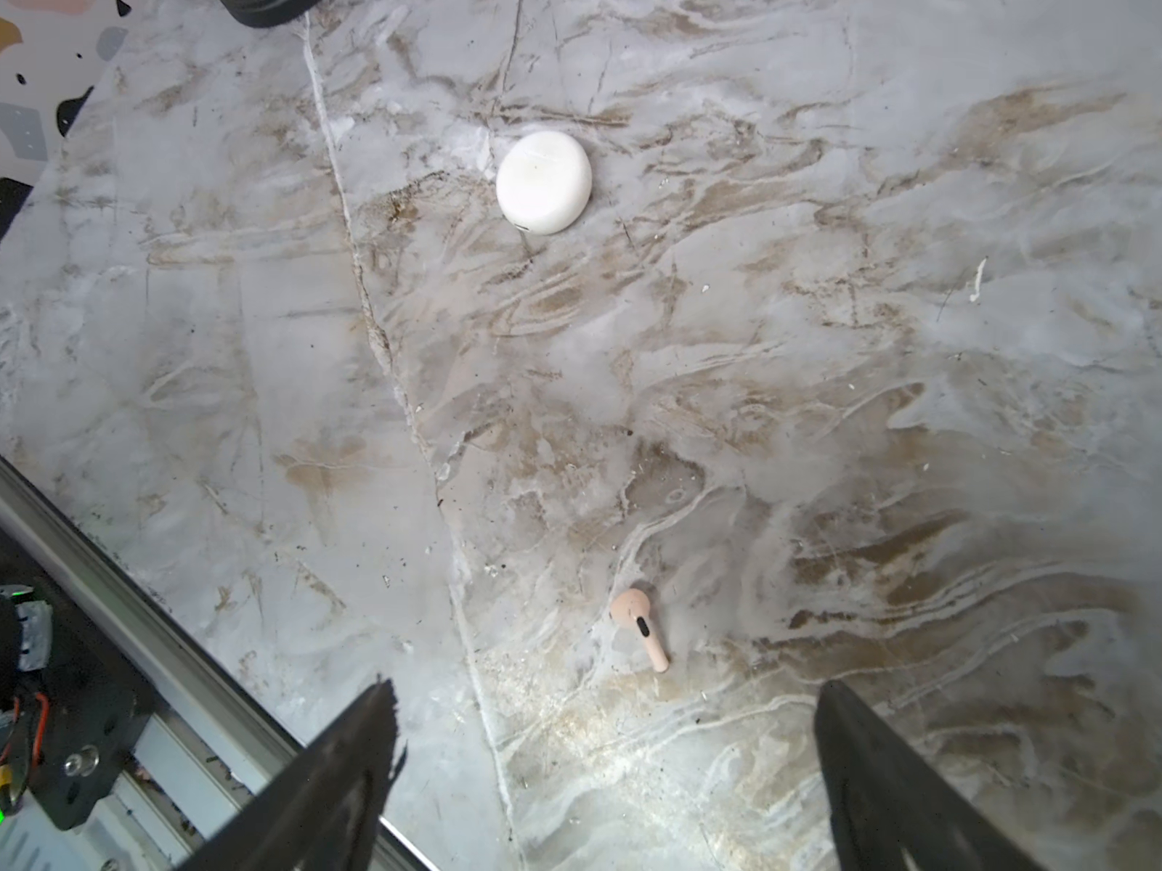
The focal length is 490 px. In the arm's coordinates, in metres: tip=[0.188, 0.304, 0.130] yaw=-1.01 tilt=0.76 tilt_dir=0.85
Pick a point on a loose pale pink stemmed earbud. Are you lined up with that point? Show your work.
Loose pale pink stemmed earbud: at (641, 626)
Spot straight below the gripper: (677, 632)
Gap right in the picture ≈ -0.014 m
Gap up in the picture ≈ 0.002 m
Picture right, in the arm's axes = (cos(yaw), sin(yaw)) = (cos(-1.01), sin(-1.01)) = (0.532, -0.847)
Picture up, in the arm's axes = (-sin(yaw), cos(yaw)) = (0.847, 0.532)
Move = gap right × picture right + gap up × picture up = -0.014 × (0.532, -0.847) + 0.002 × (0.847, 0.532) = (-0.006, 0.013) m
New position = tip + move = (0.188, 0.304) + (-0.006, 0.013) = (0.182, 0.317) m
Length of the move = √((-0.006)² + 0.013²) = 0.014 m
Lined up (within 0.02 m)? 0.014 < 0.02, so yes
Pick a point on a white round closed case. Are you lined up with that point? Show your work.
White round closed case: at (543, 180)
Spot straight below the gripper: (677, 632)
Gap right in the picture ≈ -0.053 m
Gap up in the picture ≈ 0.197 m
Picture right, in the arm's axes = (cos(yaw), sin(yaw)) = (cos(-1.01), sin(-1.01)) = (0.532, -0.847)
Picture up, in the arm's axes = (-sin(yaw), cos(yaw)) = (0.847, 0.532)
Move = gap right × picture right + gap up × picture up = -0.053 × (0.532, -0.847) + 0.197 × (0.847, 0.532) = (0.139, 0.150) m
New position = tip + move = (0.188, 0.304) + (0.139, 0.150) = (0.327, 0.454) m
Length of the move = √(0.139² + 0.150²) = 0.205 m
Lined up (within 0.02 m)? 0.205 ≥ 0.02, so no
